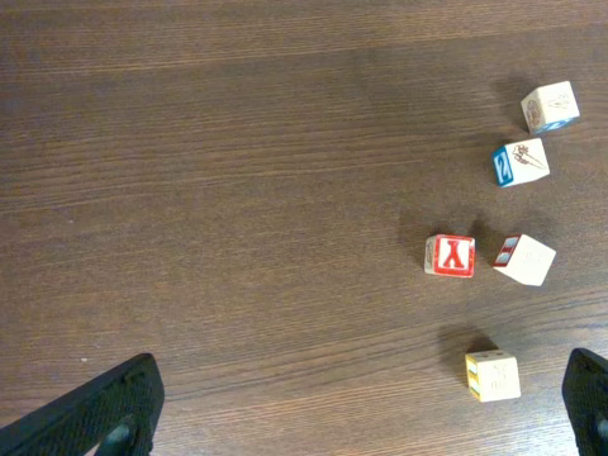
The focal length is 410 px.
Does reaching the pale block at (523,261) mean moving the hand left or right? right
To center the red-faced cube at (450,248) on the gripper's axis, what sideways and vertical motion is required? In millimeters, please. 64 to the right and 79 down
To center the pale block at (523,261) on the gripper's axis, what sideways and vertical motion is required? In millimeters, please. 122 to the right and 90 down
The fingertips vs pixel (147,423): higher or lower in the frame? higher
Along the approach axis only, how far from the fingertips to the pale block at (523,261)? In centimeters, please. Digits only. 20.3
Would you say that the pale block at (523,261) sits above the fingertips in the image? yes
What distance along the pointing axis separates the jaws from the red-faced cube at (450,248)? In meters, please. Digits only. 0.204
